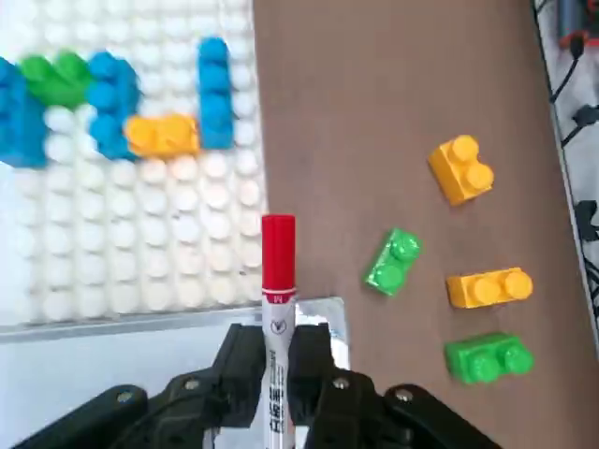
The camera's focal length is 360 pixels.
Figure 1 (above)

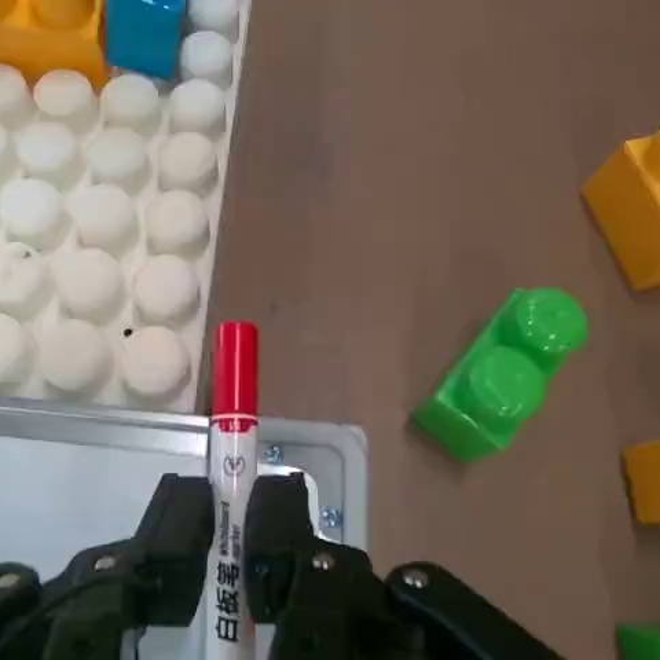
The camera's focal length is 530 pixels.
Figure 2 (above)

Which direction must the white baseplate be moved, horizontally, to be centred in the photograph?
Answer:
right
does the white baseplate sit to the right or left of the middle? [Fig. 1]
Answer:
left
